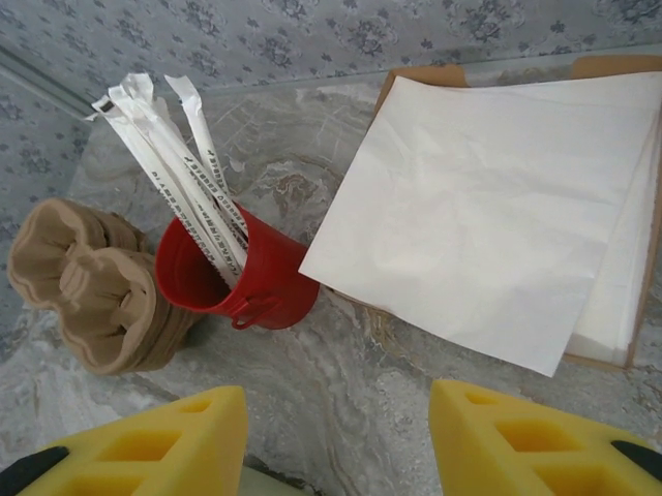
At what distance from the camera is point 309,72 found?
491 mm

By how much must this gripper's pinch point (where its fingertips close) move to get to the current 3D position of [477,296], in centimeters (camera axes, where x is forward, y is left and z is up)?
(19.3, -10.2, 0.2)

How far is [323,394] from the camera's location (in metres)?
0.360

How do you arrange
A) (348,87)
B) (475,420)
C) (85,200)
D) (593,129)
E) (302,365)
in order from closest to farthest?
(475,420)
(593,129)
(302,365)
(348,87)
(85,200)

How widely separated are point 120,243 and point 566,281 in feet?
1.364

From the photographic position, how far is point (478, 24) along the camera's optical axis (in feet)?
1.197

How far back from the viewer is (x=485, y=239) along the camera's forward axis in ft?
0.969

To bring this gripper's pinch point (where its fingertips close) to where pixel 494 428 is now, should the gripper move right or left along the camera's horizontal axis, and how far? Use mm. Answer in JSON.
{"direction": "right", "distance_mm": 26}

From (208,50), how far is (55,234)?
0.279 m

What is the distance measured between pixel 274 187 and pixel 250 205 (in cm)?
3.5

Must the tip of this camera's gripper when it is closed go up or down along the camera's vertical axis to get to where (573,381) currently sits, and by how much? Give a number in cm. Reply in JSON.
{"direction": "down", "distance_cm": 5.9}

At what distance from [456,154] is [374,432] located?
238mm

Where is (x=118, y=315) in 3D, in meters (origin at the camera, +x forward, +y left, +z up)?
(0.410, 0.218, -0.069)

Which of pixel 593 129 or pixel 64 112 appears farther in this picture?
pixel 64 112

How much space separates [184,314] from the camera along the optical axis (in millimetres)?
383

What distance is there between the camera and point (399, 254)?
31.6cm

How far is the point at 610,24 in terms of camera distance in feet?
1.096

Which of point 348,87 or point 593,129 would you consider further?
point 348,87

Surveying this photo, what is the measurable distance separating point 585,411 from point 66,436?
54.8 centimetres

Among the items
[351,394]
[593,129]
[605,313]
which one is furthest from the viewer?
[351,394]

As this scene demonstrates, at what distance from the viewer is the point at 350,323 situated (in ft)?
1.209

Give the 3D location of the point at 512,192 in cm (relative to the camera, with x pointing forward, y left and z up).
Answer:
(29.9, -13.4, 4.1)

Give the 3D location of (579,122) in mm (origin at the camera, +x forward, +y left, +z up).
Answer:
(294, -182, 93)

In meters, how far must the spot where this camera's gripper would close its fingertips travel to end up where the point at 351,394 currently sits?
0.272

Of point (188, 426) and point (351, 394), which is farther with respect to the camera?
point (351, 394)

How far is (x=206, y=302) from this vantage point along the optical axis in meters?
0.354

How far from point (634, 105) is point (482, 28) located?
0.154m
